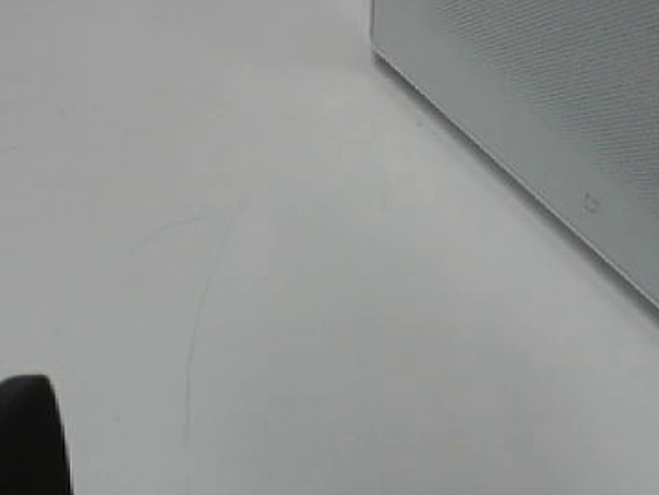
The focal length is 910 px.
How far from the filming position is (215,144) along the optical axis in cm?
49.5

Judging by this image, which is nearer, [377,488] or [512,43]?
[377,488]

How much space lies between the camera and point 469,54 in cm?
45.6

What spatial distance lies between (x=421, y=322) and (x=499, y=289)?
4.3 centimetres

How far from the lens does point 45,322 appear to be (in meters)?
0.42

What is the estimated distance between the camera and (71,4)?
0.57 m

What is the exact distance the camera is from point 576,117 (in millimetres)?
408

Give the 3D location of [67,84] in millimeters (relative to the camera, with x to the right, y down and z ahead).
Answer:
(-148, -93, 527)

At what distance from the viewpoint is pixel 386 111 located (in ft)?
1.68

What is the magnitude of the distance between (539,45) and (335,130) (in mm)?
136

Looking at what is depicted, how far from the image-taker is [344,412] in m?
0.39

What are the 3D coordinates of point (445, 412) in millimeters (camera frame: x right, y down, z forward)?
(50, 71, 391)

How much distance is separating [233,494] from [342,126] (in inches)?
8.58

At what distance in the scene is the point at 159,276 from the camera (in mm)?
439

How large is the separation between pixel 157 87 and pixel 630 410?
0.31 metres

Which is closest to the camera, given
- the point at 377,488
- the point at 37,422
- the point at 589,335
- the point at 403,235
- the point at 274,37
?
the point at 37,422

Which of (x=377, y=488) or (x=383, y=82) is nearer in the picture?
(x=377, y=488)

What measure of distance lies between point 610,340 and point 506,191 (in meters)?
0.10

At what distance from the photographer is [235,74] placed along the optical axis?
532 mm

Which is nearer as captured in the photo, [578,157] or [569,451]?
[569,451]

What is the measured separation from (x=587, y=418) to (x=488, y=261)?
9.2 cm

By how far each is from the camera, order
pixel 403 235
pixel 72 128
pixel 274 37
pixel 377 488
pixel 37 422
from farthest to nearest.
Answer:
pixel 274 37 > pixel 72 128 > pixel 403 235 > pixel 377 488 > pixel 37 422

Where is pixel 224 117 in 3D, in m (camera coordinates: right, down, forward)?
(-0.058, -0.072, 0.509)
